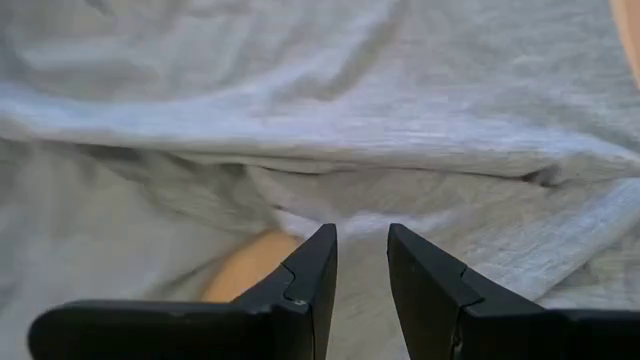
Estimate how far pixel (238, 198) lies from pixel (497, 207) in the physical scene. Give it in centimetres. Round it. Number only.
15
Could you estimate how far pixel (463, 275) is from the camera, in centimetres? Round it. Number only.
7
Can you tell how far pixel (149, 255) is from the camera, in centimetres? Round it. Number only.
21
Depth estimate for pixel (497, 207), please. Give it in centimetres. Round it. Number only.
17
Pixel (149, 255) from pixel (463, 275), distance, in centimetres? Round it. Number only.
20
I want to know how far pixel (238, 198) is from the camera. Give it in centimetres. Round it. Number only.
20
